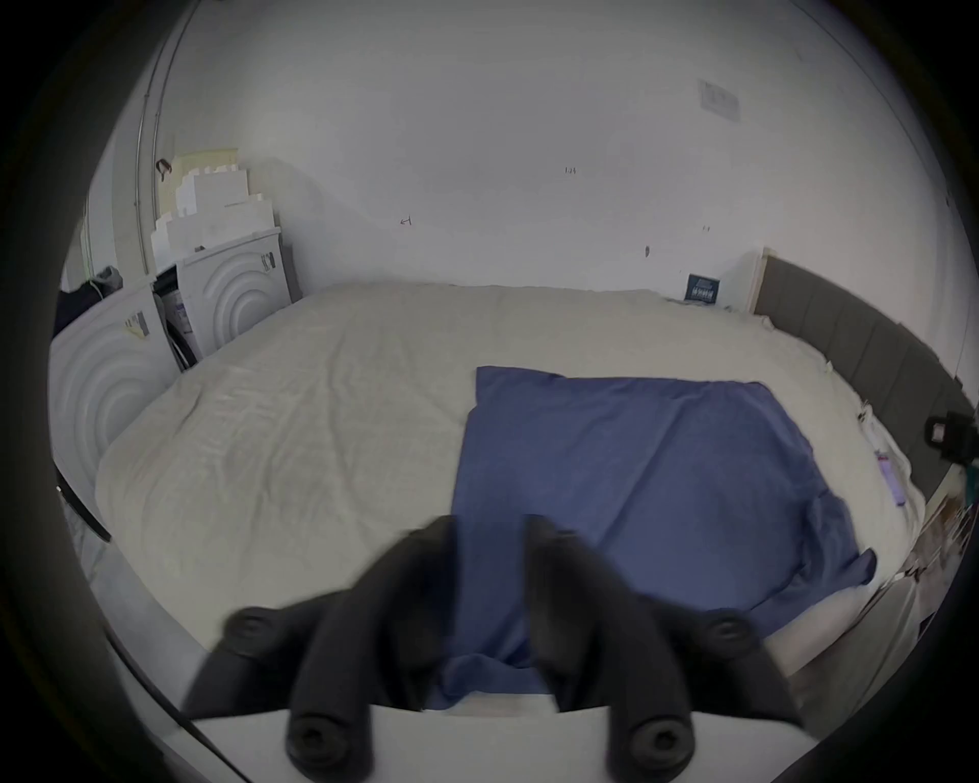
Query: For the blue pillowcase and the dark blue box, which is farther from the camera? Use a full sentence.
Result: Between the dark blue box and the blue pillowcase, the one that lies farther from the camera is the dark blue box.
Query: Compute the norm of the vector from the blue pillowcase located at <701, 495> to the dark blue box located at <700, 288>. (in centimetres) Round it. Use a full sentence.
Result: The dark blue box located at <700, 288> lies at a distance from the blue pillowcase located at <701, 495> of about 114 centimetres.
